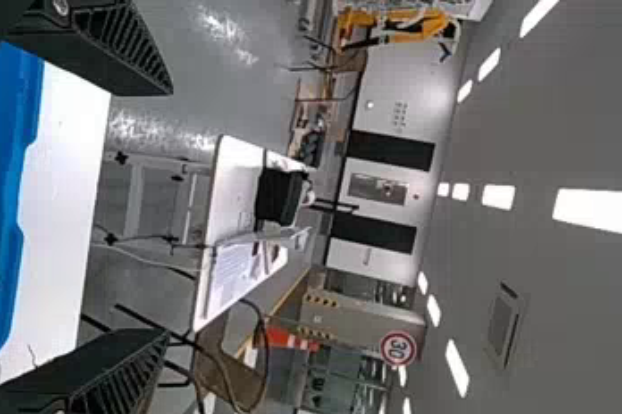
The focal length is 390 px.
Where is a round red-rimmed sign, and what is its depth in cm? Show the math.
Position in the image: (399, 343)
Opposite edges: (381, 347), (415, 347)
Size in pixels = 415 − 381 = 34 px
Actual size ≈ 42.0 cm
Depth = focal length × actual size / size in pixels = 390 × 42.0 / 34 = 481.8 cm
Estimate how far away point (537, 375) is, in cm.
315.6
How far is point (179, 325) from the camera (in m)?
2.644
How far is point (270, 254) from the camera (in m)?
1.848
